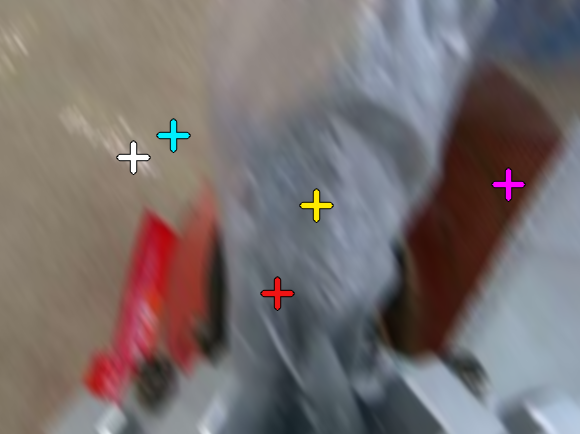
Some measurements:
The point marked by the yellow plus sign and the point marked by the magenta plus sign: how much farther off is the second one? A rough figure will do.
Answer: 2 in
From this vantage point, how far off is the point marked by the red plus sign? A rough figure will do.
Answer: 3 in
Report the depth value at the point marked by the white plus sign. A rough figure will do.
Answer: 19 in
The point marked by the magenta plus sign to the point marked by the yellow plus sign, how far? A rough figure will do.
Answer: 3 in
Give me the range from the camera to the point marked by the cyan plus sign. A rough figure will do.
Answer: 20 in
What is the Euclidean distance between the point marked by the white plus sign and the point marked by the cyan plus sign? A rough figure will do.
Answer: 2 in
